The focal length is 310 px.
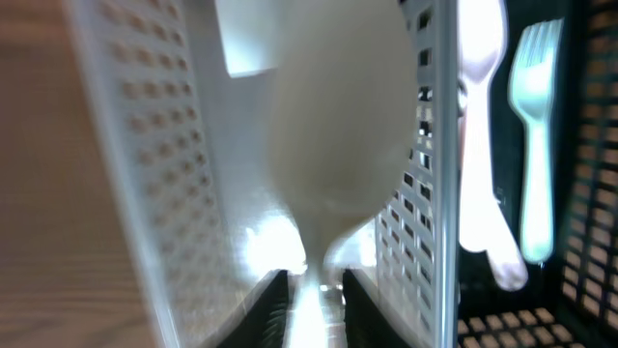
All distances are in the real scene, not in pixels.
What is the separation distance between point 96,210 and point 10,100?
81 millimetres

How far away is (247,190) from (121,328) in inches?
5.81

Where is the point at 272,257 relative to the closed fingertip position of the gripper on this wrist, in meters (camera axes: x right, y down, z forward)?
(-0.026, 0.025, 0.126)

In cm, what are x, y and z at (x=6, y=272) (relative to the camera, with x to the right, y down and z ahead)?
(-21.2, 6.8, 21.7)

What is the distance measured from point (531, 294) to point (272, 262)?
7.61 inches

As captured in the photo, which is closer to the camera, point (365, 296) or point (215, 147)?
point (365, 296)

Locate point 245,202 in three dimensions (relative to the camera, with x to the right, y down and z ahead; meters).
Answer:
(-0.044, 0.019, 0.210)

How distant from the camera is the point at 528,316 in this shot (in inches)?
8.72

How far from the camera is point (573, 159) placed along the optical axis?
0.193 metres

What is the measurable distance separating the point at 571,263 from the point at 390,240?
128mm

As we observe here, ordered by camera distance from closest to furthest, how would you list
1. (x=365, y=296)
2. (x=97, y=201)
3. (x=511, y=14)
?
(x=365, y=296), (x=511, y=14), (x=97, y=201)

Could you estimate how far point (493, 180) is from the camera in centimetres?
20.7

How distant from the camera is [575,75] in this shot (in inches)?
7.24

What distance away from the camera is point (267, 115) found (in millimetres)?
194

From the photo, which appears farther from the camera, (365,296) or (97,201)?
(97,201)

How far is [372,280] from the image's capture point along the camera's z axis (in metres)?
0.230

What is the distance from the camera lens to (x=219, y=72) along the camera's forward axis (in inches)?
7.44

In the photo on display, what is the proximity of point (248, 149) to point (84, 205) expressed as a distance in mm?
117

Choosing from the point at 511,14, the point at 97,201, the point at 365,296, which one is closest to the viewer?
the point at 365,296

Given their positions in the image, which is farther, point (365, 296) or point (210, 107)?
point (210, 107)

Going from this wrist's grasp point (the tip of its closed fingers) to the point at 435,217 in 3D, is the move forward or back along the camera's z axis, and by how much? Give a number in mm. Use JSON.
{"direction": "forward", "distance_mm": 37}

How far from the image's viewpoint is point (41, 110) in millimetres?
190

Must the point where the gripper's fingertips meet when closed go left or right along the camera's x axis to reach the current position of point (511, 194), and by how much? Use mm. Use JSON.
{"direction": "right", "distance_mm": 136}

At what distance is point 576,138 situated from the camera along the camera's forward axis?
18.9cm

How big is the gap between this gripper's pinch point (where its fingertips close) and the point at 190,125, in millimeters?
129

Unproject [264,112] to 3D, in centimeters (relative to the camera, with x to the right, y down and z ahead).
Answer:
(-2.9, -3.8, 19.3)

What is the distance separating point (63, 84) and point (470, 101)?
0.808 feet
